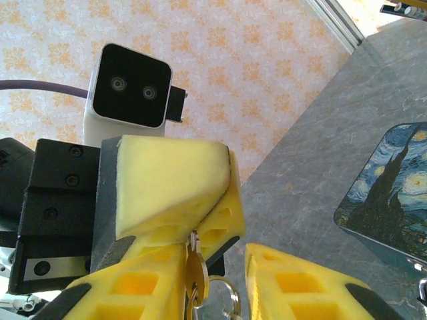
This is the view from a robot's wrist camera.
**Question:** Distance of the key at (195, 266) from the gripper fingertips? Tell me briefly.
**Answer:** Around 9 mm to the key at (195, 266).

